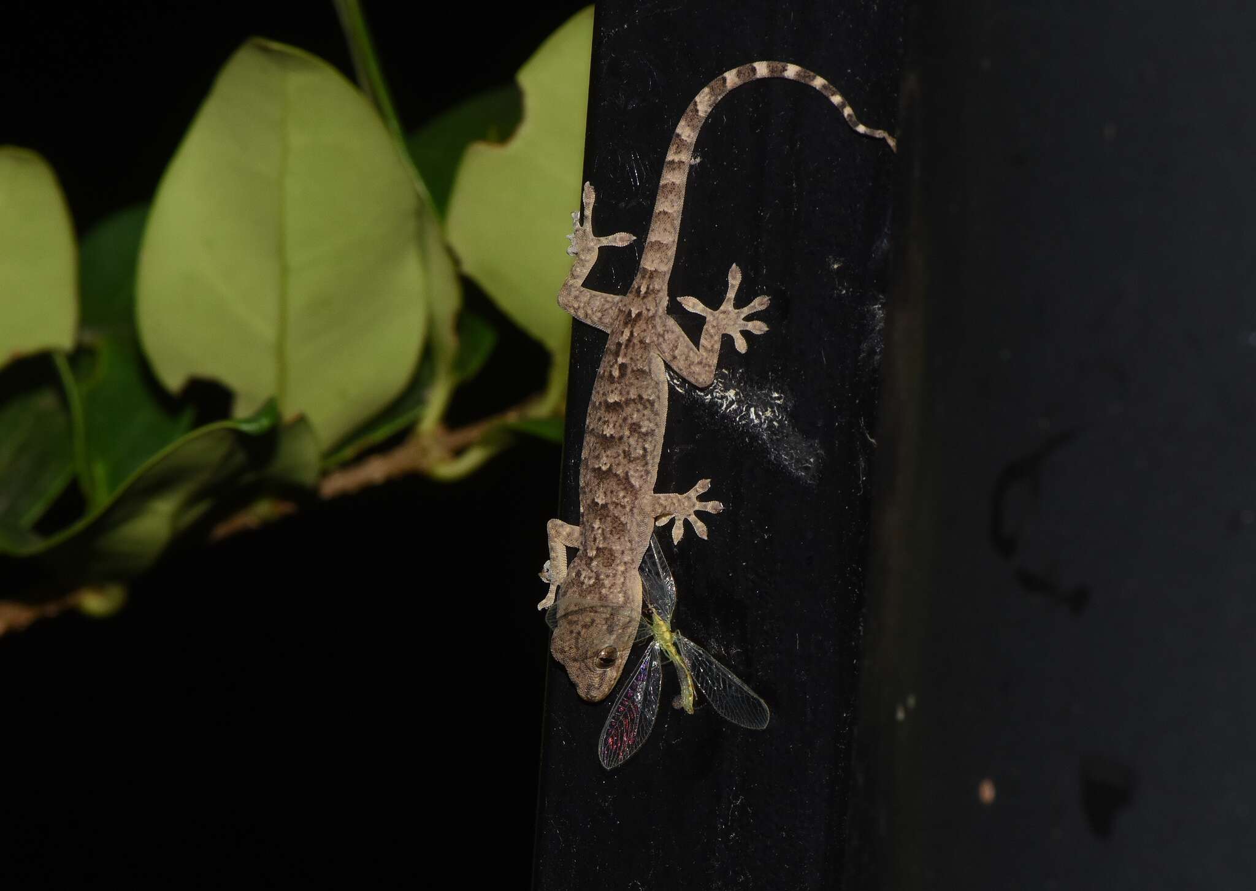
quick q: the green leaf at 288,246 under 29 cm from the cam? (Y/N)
Y
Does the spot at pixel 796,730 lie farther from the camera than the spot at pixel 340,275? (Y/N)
N
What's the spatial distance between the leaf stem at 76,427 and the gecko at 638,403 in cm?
8 cm
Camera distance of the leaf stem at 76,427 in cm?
21 cm
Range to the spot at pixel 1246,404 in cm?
13 cm
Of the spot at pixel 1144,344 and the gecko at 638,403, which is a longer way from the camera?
the gecko at 638,403
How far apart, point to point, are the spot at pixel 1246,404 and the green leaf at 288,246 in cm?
13 cm
